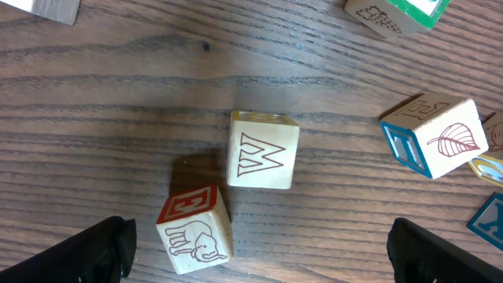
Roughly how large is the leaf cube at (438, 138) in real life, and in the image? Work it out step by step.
Actual size ≈ 4.1 cm
Endpoints: (416, 98), (455, 168)
Size in the image = √((455 - 416)² + (168 - 98)²) = 80 px
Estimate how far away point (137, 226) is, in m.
0.15
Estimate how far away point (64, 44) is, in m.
0.12
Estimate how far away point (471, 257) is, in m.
0.07
